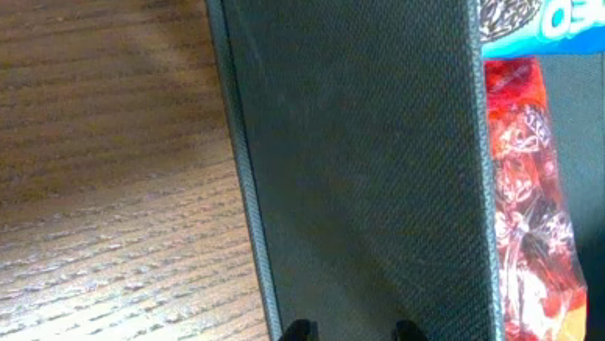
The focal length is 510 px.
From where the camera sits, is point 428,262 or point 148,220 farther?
point 148,220

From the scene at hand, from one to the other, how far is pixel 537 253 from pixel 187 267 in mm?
99

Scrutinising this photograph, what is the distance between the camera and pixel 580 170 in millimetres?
221

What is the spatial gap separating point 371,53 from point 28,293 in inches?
3.69

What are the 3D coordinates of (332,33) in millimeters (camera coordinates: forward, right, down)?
(87, 5, -24)

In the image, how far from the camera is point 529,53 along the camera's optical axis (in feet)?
0.468

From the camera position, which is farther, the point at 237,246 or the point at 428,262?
the point at 237,246

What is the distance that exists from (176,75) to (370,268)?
0.070m

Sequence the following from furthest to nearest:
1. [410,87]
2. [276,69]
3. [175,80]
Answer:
[175,80] → [276,69] → [410,87]

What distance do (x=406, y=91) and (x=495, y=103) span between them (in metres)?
0.075

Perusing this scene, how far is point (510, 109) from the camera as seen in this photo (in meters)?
0.141

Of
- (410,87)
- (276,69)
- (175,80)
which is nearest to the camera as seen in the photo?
(410,87)

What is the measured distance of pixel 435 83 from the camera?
0.228 ft

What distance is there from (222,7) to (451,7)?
0.077 meters

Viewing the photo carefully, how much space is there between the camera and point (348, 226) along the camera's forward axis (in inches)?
3.83

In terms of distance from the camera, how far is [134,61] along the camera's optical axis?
0.404 ft

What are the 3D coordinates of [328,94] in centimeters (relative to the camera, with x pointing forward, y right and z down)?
(9.3, 0.5, -1.4)

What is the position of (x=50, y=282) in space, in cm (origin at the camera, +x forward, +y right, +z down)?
(12.1, -5.7, 2.6)

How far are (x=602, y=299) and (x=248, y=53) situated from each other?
0.736ft

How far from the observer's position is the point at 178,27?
0.417 ft

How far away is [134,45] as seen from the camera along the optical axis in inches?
4.83

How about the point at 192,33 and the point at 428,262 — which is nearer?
the point at 428,262

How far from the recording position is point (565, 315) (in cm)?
14.5
